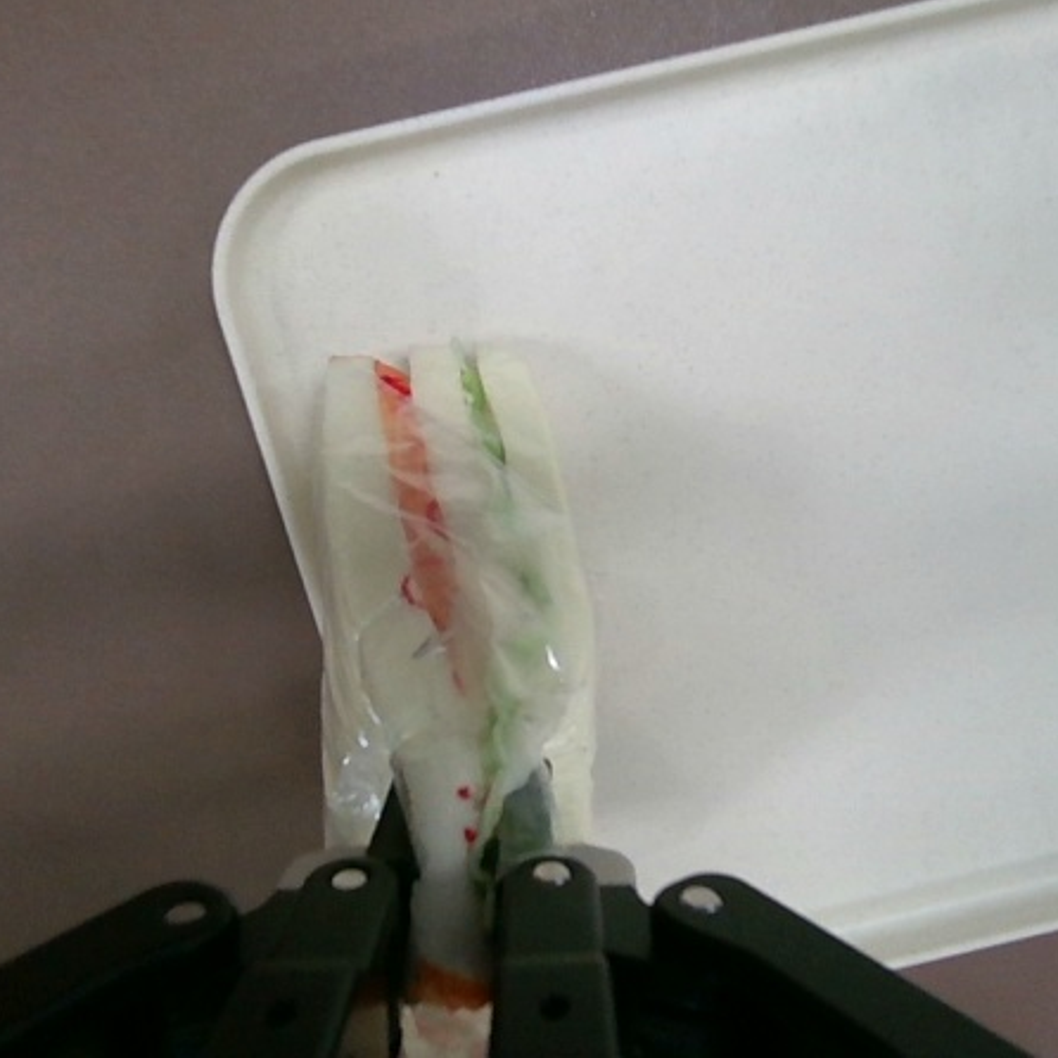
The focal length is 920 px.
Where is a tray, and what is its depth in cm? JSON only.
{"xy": [888, 466], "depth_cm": 25.3}
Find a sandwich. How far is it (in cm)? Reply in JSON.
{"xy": [449, 572], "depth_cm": 15.7}
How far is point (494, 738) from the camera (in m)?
0.139
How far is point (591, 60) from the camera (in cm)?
22.6
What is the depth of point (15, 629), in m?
0.253
